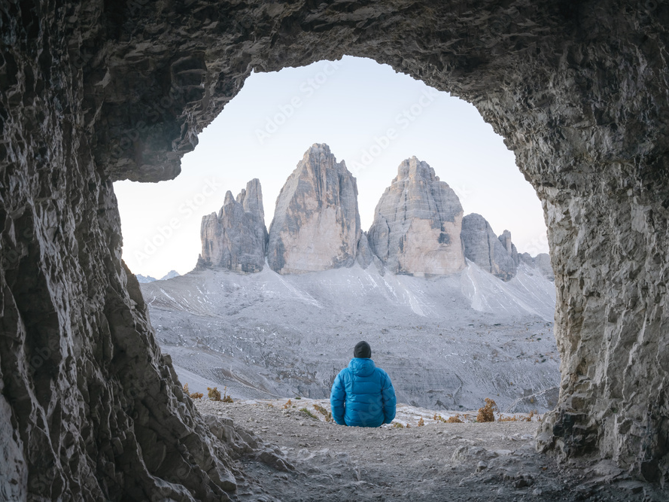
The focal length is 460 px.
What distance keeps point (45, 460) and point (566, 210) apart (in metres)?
6.47

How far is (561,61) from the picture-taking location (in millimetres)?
5625

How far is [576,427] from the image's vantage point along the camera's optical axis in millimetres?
5919

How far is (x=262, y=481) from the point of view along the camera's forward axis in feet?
17.9

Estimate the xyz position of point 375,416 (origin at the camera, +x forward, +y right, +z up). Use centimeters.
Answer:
(851, 77, -306)

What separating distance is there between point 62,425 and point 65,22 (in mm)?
3136

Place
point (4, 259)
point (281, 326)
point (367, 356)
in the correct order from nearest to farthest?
point (4, 259)
point (367, 356)
point (281, 326)

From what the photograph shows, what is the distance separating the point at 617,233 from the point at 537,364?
41.1 metres

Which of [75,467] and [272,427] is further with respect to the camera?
[272,427]

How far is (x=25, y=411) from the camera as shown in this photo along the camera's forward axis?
118 inches

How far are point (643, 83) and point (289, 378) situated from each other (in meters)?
36.3

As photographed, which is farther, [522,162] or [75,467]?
[522,162]

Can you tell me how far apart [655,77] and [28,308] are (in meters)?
6.01

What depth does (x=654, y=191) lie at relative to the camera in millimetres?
5045

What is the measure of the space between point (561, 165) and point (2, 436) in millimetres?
6429

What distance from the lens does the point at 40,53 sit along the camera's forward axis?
338 centimetres

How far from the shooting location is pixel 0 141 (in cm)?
292

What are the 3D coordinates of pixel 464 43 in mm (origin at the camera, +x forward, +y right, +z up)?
(5964, 1693, 2699)

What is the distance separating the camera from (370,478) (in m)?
5.93

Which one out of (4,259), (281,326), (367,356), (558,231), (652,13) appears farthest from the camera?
(281,326)

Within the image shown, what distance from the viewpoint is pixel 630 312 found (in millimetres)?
5405

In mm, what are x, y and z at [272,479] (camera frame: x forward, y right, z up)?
(5580, -753, -2754)
